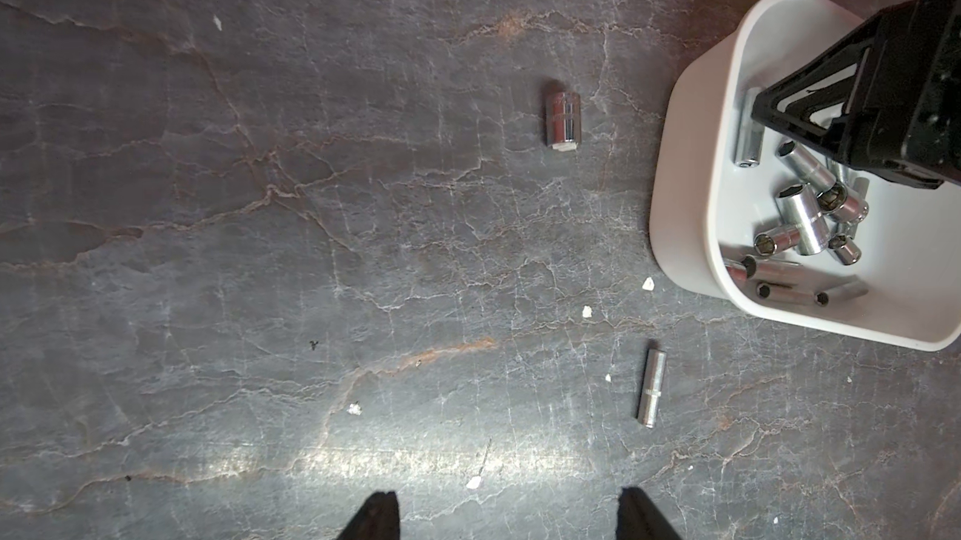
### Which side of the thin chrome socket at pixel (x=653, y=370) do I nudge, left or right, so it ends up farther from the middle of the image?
left

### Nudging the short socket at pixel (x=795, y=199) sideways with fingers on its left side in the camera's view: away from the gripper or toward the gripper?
away from the gripper

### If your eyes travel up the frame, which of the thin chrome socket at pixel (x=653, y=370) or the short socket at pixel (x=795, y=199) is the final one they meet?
the short socket

